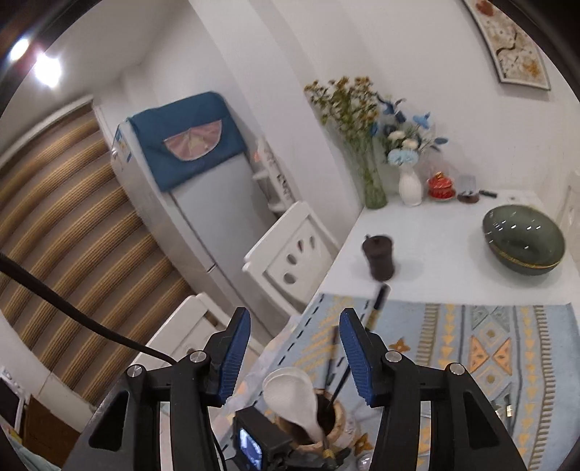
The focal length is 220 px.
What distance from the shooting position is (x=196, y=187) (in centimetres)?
90.7

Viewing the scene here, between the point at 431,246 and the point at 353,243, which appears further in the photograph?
the point at 353,243

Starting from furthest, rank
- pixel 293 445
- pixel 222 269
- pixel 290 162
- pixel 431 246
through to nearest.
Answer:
pixel 222 269 > pixel 290 162 > pixel 431 246 > pixel 293 445

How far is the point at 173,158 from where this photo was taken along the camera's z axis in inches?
30.75

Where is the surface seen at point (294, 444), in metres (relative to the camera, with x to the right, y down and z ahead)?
(0.004, 0.223, 0.195)

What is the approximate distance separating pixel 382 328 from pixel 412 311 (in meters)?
0.078

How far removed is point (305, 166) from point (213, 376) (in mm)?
842

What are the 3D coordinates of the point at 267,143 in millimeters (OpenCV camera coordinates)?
(-97, -456, 822)

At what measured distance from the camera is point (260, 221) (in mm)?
1199

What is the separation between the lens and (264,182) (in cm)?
114.5

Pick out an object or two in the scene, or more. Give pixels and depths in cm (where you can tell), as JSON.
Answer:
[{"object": "small dark brown jar", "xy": [379, 257], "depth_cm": 49.5}, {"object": "white vase", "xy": [410, 184], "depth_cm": 71.2}, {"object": "dark green bowl", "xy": [524, 239]}, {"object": "white table", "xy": [435, 235], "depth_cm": 58.1}, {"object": "white spoon", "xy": [290, 395], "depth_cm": 24.7}, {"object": "long black chopstick", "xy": [377, 301]}]

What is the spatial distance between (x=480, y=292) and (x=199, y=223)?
1.040 m

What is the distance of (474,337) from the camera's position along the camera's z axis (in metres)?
0.299

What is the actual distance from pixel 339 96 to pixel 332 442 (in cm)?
86.5

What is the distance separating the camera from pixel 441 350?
0.321 meters

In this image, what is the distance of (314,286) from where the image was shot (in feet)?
2.380

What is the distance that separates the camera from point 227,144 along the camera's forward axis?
3.244 ft

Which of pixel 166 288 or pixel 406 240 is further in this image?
pixel 166 288
